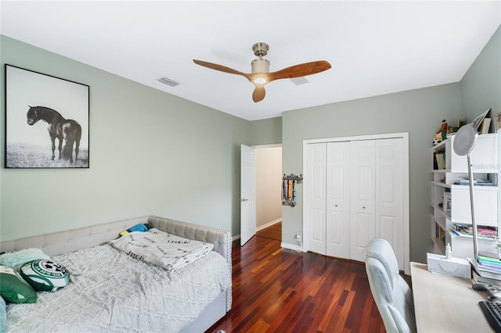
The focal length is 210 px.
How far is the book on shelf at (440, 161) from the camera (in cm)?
245.7
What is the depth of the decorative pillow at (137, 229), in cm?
266.3
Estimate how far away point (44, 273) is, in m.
1.541
